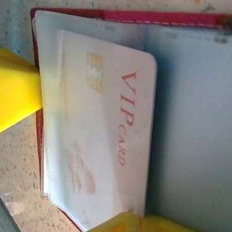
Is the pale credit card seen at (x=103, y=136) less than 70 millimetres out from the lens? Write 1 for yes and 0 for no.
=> 0
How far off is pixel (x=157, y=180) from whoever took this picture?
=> Roughly 85 millimetres from the viewpoint.
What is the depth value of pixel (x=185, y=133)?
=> Roughly 75 millimetres from the viewpoint.
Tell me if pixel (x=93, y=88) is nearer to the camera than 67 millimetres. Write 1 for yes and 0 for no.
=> 0
